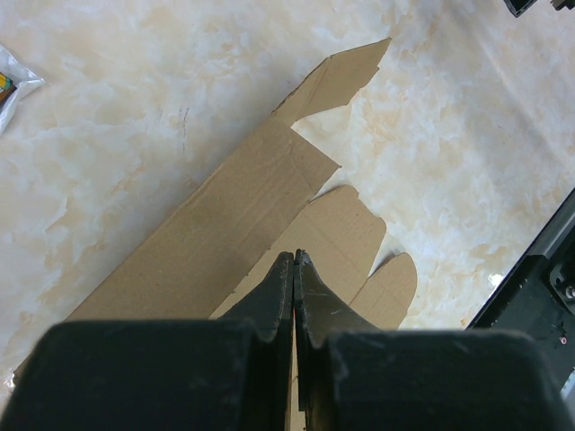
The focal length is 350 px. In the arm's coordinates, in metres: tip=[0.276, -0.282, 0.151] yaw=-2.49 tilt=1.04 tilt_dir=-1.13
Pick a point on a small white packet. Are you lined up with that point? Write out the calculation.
Small white packet: at (27, 81)
Spot straight below the gripper: (239, 262)
Offset right in the image ~ -0.141 m
Offset up in the image ~ 0.114 m
Image right, in the arm's axes = (cos(yaw), sin(yaw)) = (cos(-2.49), sin(-2.49)) = (-0.795, -0.606)
Image up, in the arm's axes = (-sin(yaw), cos(yaw)) = (0.606, -0.795)
Move = offset right * image right + offset up * image up = -0.141 * (-0.795, -0.606) + 0.114 * (0.606, -0.795) = (0.181, -0.005) m
New position = tip + move = (0.276, -0.282) + (0.181, -0.005) = (0.457, -0.287) m
Length of the move = sqrt(0.181**2 + (-0.005)**2) = 0.181 m
Lined up (within 0.02 m)? 0.181 >= 0.02, so no
